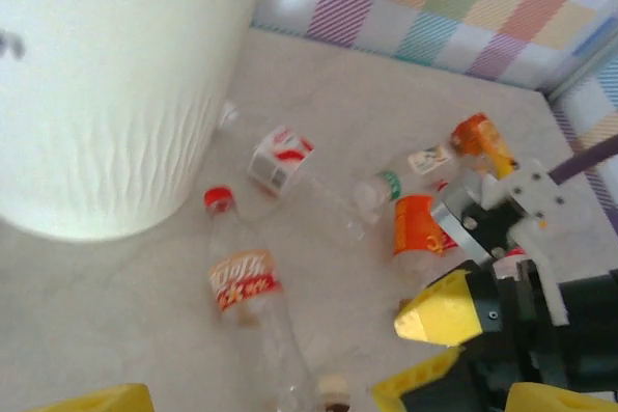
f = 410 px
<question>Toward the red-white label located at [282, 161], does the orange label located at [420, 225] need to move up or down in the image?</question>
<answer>up</answer>
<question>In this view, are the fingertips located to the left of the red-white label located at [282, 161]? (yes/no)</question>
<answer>No.</answer>
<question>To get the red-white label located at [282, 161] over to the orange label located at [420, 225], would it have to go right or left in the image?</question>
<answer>right</answer>
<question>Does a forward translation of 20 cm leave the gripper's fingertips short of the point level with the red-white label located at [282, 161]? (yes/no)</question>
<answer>Yes.</answer>
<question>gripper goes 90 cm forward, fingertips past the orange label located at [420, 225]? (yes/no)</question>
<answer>Yes.</answer>
